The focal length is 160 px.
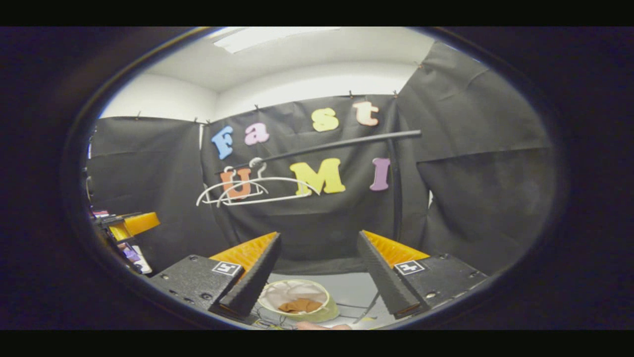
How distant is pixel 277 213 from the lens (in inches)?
53.05

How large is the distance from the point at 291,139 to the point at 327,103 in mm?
483

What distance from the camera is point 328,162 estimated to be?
3.926 feet

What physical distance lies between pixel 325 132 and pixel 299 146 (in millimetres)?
246

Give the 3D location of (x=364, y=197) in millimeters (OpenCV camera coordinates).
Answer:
(382, 27, 1151)

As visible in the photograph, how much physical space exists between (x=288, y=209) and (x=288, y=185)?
22.5 cm

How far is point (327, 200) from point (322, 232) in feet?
0.963

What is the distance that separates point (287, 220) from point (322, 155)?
0.657 metres

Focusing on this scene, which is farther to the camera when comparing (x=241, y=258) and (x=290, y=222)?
(x=290, y=222)

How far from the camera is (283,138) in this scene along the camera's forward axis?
1.328 m

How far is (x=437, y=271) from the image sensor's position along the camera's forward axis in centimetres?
6.3

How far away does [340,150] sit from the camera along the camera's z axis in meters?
1.165

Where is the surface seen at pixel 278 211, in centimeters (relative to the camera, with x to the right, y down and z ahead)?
(-28.4, 16.3, 134.2)

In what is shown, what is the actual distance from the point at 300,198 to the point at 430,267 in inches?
48.16

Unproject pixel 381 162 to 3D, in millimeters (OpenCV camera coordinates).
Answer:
(497, -258, 1092)

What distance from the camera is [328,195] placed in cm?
121.2

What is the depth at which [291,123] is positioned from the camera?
1319 mm

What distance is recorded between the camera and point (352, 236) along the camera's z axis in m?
1.190

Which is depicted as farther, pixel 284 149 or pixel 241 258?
pixel 284 149

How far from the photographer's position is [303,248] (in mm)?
1304
